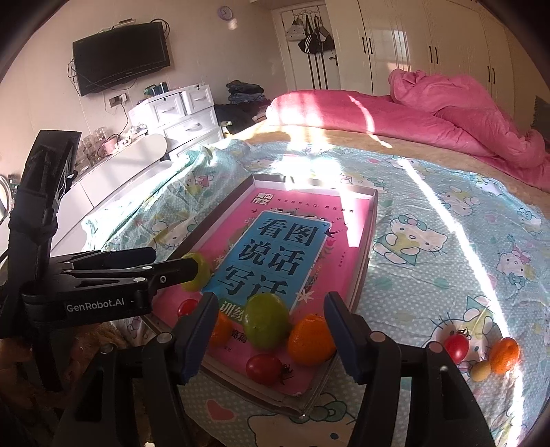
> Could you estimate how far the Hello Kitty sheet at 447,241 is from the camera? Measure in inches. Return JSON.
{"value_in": 9.1}
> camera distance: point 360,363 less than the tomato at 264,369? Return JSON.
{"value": true}
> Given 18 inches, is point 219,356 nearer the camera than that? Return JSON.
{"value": true}
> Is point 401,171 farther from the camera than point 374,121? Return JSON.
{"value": false}
